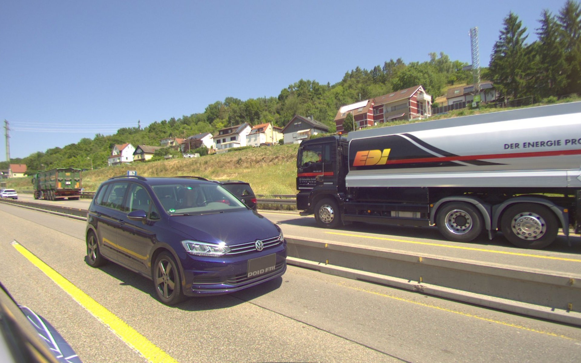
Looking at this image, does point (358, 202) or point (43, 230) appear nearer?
point (358, 202)

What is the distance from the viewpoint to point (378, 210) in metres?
8.74

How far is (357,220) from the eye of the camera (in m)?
9.28

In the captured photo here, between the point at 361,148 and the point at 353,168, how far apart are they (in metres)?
0.66

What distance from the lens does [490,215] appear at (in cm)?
711

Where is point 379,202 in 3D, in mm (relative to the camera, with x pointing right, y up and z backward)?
(2734, -627, -8844)

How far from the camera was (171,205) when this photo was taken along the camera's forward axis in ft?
17.0

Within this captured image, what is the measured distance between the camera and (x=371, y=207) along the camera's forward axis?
8833mm

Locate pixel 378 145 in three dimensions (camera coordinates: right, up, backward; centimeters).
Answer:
(266, 99, -872)

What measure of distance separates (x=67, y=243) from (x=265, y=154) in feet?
189

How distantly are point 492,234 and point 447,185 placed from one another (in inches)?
57.2

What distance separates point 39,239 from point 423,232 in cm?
1092

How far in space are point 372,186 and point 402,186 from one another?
830mm

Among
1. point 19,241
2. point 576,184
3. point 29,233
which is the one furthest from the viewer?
point 29,233

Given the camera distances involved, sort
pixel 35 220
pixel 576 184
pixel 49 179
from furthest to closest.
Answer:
pixel 49 179 → pixel 35 220 → pixel 576 184

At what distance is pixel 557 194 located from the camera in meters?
7.65

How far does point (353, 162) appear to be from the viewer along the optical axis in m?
9.38

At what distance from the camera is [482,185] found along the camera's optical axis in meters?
7.02

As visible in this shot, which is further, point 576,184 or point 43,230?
point 43,230

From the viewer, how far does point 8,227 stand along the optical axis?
38.1ft

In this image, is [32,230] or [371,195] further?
[32,230]

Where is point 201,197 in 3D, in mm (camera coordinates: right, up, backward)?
(-1640, -314, -5851)

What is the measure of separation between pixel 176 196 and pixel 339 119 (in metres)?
71.3
